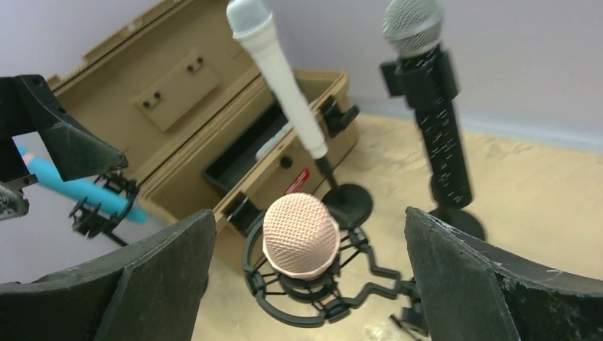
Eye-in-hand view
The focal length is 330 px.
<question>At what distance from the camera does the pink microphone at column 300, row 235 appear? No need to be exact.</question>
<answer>19 cm.</answer>
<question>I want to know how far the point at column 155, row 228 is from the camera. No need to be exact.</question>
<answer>82 cm.</answer>
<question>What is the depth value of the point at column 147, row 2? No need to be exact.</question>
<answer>68 cm.</answer>
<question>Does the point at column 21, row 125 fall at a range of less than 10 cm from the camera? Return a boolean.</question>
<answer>False</answer>
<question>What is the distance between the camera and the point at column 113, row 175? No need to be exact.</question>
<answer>50 cm.</answer>
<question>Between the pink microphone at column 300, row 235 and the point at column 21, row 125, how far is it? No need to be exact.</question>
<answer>27 cm.</answer>
